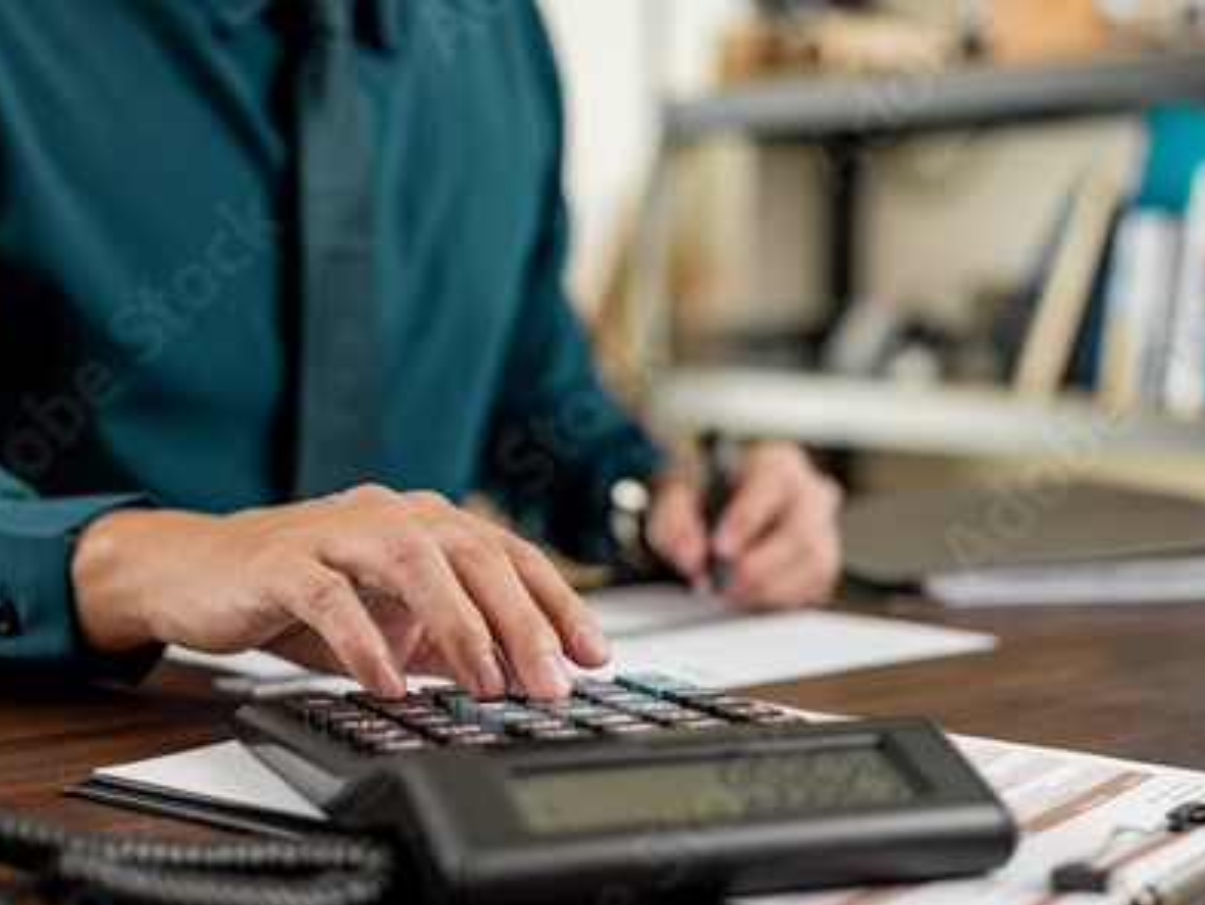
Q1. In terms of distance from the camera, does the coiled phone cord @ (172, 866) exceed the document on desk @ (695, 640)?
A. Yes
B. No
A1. B.

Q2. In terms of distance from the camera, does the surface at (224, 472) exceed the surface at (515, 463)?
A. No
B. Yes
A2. A.

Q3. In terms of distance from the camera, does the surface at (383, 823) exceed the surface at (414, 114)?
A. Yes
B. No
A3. B.

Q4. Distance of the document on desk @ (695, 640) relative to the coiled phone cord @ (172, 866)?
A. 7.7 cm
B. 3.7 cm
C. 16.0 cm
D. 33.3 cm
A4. D.

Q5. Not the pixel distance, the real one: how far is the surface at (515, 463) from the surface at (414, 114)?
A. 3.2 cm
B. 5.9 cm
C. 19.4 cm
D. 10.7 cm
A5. C.

